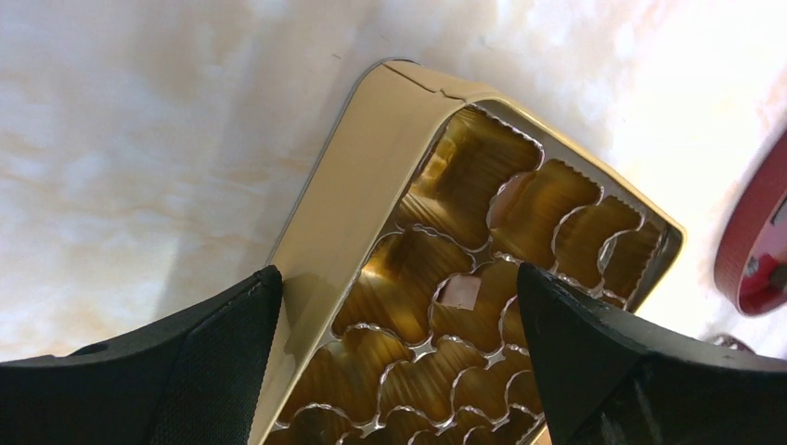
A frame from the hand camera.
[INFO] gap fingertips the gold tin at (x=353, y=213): 3.8 cm
